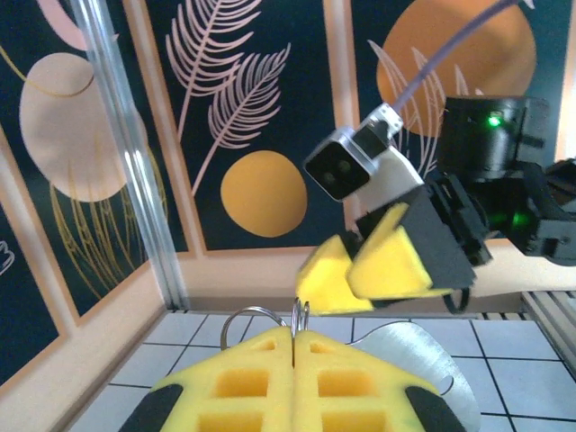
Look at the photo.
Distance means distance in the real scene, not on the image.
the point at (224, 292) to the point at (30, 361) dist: 39 cm
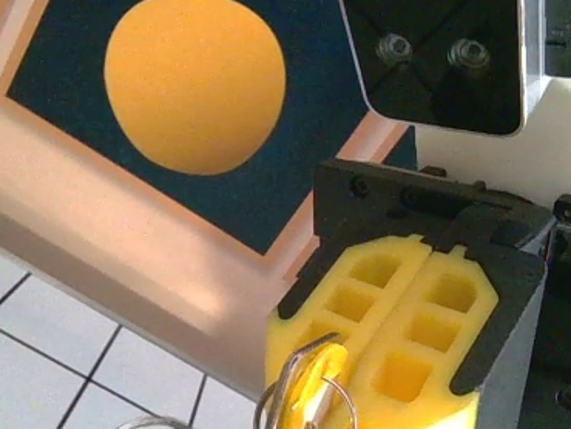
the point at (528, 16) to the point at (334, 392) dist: 8 cm
